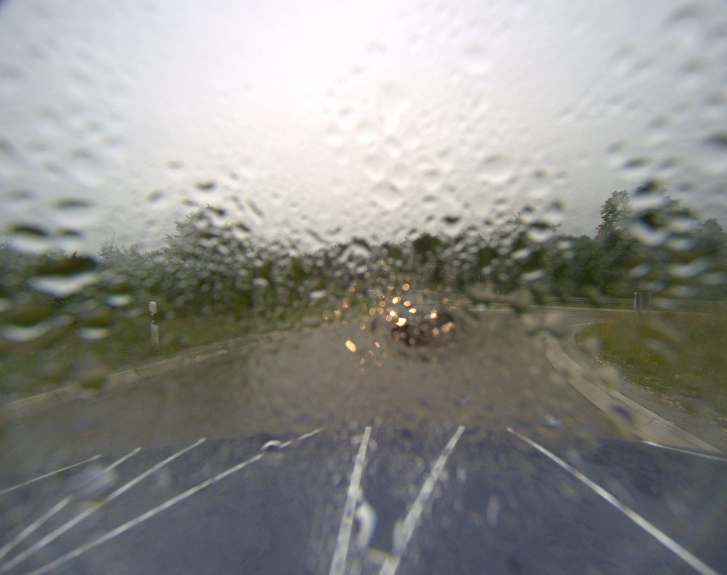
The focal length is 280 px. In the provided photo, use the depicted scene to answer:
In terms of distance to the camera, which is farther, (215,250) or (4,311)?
(215,250)

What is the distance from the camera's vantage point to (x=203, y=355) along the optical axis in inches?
249

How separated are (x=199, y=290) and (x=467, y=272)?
41361 mm

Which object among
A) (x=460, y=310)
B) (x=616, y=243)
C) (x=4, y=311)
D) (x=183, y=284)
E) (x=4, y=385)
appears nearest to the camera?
(x=4, y=385)

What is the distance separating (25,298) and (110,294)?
178cm

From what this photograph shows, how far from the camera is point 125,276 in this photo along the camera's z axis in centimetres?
972

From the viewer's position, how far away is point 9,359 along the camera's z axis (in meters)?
5.89

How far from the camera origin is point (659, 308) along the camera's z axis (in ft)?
65.6

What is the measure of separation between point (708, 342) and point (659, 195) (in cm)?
3069

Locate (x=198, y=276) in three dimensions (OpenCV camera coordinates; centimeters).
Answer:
(-715, -47, 1219)

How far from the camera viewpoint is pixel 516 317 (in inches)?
625

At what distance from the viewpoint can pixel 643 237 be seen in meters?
24.4

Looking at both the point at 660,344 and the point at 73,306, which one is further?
the point at 73,306

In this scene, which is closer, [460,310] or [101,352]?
[101,352]

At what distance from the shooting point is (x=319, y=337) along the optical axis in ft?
31.1

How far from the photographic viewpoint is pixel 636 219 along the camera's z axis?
25.0 meters

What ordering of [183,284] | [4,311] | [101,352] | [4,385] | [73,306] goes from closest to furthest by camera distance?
[4,385] → [101,352] → [4,311] → [73,306] → [183,284]

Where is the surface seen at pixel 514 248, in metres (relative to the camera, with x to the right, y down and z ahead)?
(23.56, -6.03, 42.72)

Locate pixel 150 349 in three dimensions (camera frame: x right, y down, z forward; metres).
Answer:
(-4.21, 1.23, 5.55)

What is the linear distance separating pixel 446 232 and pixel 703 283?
101 feet

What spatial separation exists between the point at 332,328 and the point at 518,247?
36.6 m

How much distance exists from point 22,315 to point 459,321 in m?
14.5

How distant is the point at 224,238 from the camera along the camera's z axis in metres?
13.2
